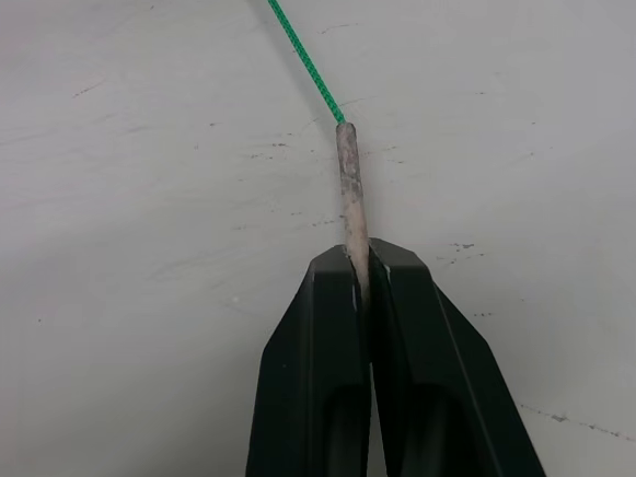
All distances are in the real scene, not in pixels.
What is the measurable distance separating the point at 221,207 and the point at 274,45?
0.05 metres

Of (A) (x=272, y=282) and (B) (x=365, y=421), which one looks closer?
(B) (x=365, y=421)

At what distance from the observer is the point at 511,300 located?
0.332ft

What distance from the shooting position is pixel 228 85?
0.382 feet

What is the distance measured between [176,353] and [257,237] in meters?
0.03

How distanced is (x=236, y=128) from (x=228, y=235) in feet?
0.10

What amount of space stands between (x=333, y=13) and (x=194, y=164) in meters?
0.06

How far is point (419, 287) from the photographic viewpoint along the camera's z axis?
0.07 m

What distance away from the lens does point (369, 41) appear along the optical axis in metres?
0.12

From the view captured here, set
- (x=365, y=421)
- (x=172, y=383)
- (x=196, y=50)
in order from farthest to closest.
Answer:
(x=196, y=50), (x=172, y=383), (x=365, y=421)

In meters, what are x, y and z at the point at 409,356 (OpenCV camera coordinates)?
(0.014, 0.017, 0.063)

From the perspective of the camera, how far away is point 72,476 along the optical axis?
83 mm

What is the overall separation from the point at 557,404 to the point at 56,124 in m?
0.14

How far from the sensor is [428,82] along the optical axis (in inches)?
4.76

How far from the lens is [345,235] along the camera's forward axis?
104 millimetres

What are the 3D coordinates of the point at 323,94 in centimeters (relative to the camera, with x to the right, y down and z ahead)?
(0.1, -4.0, 11.7)

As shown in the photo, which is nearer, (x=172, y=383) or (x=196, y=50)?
(x=172, y=383)

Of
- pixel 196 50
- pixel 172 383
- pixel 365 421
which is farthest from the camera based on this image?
pixel 196 50

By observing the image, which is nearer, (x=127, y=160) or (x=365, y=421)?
(x=365, y=421)

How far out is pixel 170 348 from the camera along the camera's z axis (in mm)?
93

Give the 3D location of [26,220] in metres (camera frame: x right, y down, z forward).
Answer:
(-0.069, -0.004, 0.100)

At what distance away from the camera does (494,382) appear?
6.4 centimetres

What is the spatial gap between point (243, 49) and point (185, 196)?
0.155ft
